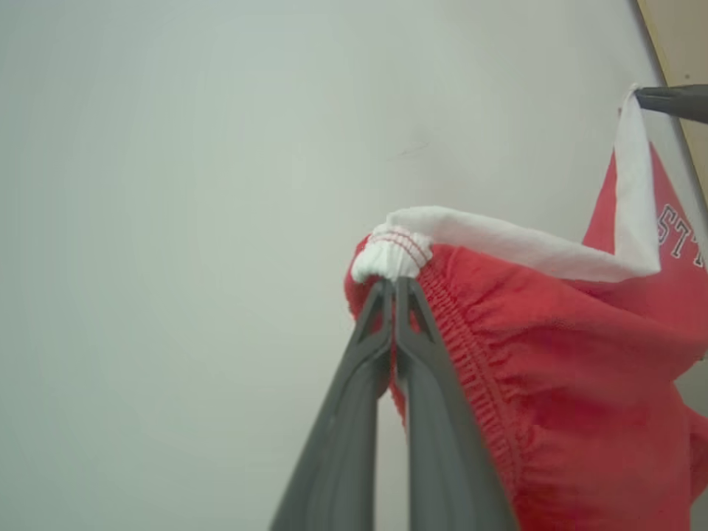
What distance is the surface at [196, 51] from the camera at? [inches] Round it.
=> 16 inches, roughly.
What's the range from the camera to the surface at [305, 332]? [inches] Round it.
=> 16 inches, roughly.
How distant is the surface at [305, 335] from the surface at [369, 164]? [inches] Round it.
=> ~10 inches
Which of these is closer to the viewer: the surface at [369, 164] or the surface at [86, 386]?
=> I'd say the surface at [86, 386].
